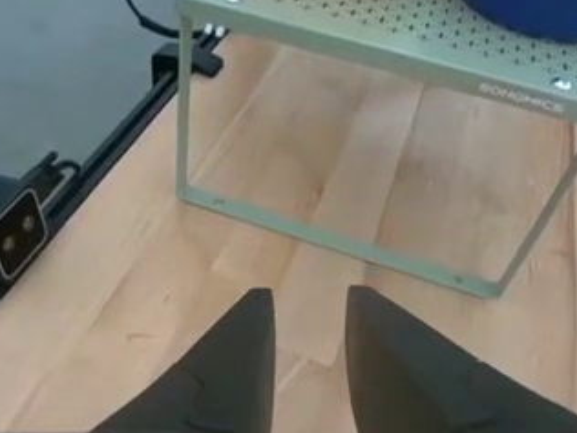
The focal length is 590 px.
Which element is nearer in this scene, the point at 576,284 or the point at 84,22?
the point at 576,284

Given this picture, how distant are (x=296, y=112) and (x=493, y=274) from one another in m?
0.213

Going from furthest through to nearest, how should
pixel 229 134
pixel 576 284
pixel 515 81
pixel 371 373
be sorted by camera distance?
pixel 229 134 > pixel 576 284 > pixel 515 81 > pixel 371 373

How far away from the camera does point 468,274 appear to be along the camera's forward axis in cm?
40.9

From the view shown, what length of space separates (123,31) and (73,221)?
77.70 inches

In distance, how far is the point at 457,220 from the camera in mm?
448

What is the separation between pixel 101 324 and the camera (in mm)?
345

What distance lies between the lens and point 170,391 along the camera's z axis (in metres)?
0.065

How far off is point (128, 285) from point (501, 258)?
0.257 meters

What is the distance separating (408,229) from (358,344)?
1.132ft

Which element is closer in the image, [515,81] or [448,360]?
[448,360]

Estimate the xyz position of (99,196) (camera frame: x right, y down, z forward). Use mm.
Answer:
(-135, -14, 415)

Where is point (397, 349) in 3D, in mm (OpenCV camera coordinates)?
(14, 18, 80)

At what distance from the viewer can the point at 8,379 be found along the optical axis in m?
0.314

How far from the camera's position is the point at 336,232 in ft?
1.385

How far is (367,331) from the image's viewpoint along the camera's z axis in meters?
0.091

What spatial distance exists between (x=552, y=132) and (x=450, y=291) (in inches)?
9.15

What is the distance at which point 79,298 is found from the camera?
35.6 cm

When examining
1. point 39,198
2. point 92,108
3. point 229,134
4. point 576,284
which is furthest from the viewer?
point 92,108

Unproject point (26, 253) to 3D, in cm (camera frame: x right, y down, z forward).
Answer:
(-16.1, 2.2, 35.4)

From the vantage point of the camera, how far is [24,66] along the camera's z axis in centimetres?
196.1

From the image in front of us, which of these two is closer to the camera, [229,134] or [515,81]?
[515,81]

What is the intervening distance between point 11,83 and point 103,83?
29.2 cm
